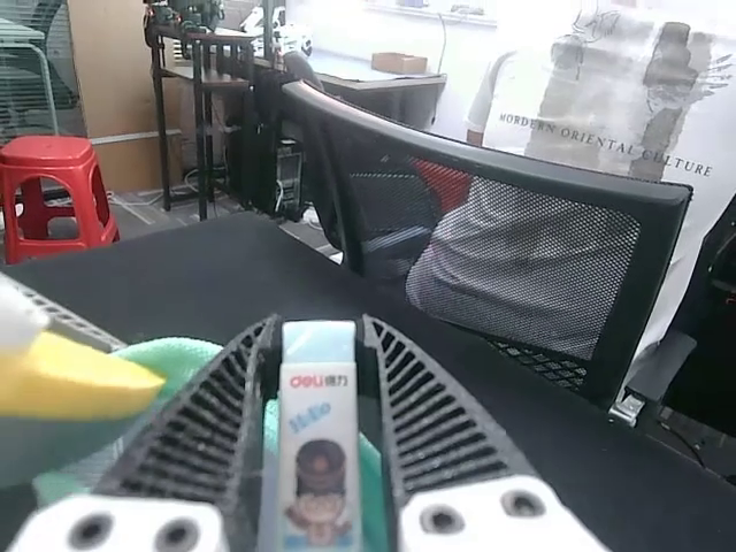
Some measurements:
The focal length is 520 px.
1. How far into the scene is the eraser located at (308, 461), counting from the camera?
Looks like 11 cm.
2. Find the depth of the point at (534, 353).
It's 65 cm away.
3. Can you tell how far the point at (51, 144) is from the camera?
Looks like 173 cm.
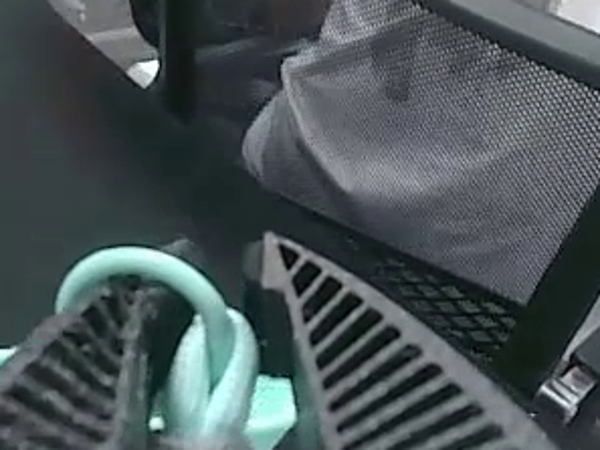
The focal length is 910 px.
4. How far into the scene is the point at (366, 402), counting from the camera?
Looks like 10 cm.
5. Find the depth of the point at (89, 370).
It's 10 cm away.
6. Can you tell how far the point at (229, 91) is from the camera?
Looks like 75 cm.
